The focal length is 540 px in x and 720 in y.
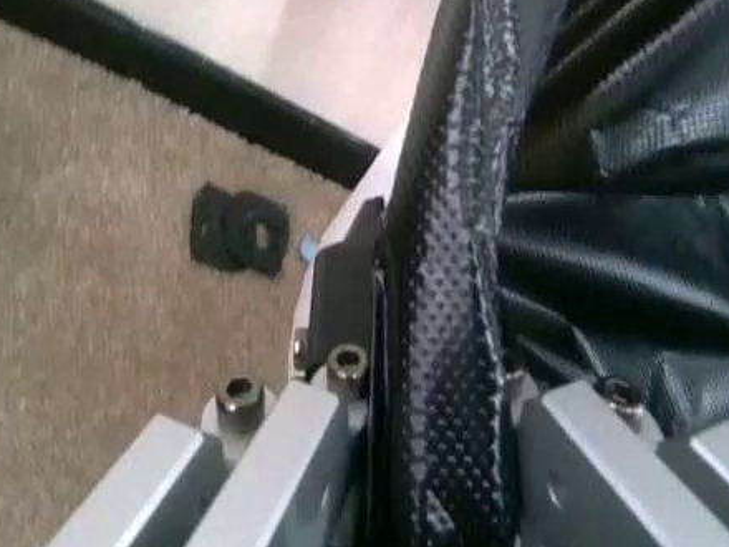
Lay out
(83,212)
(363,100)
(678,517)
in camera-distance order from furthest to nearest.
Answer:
1. (363,100)
2. (83,212)
3. (678,517)

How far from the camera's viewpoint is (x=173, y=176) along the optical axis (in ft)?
1.504

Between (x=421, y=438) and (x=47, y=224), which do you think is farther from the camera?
(x=47, y=224)

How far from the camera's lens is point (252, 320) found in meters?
0.459

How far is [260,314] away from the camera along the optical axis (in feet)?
1.525

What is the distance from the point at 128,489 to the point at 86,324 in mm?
361

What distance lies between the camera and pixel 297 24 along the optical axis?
0.428 m

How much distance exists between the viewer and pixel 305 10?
420mm

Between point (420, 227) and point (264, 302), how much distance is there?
0.396 m

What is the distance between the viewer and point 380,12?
0.418m

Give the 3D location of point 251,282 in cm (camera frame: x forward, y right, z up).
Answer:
(46.9, -10.0, -0.6)

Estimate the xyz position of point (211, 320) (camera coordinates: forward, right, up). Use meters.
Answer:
(0.438, -0.126, -0.029)

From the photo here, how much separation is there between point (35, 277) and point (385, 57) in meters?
0.300

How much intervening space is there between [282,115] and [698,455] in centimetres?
45.0

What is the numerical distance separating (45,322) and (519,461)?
1.243 ft

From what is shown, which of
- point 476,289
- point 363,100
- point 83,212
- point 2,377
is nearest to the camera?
point 476,289

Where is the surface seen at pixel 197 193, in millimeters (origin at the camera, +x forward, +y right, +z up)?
(466, -147, 53)

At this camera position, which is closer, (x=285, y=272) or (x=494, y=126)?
(x=494, y=126)

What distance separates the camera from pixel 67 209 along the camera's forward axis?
40.4cm

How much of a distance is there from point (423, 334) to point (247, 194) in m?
0.428

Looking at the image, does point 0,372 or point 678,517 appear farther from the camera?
point 0,372

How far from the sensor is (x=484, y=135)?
8.8cm

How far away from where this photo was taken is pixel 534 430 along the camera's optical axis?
85 millimetres
